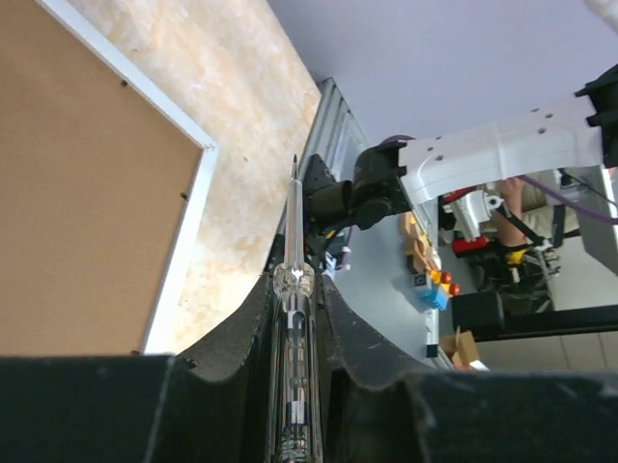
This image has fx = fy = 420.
<question>Which object lies further away from the lens, the spot at x=246, y=355 or the spot at x=436, y=275? Answer in JSON.</question>
<answer>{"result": "spot at x=436, y=275"}</answer>
<question>What distance separates the spot at x=306, y=30 from the camera in meters? Answer in JSON.</question>
<answer>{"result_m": 0.719}</answer>
<question>More than 3 meters between the camera and the spot at x=444, y=208? Answer in JSON.</question>
<answer>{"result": false}</answer>
<question>how far away is the spot at x=437, y=149 from the camera in this shot
Give it in meters. Answer in JSON.</question>
<answer>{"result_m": 0.478}</answer>
<question>How far does the camera sit from the spot at x=189, y=33 in meters? Answer in JSON.</question>
<answer>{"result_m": 0.455}</answer>
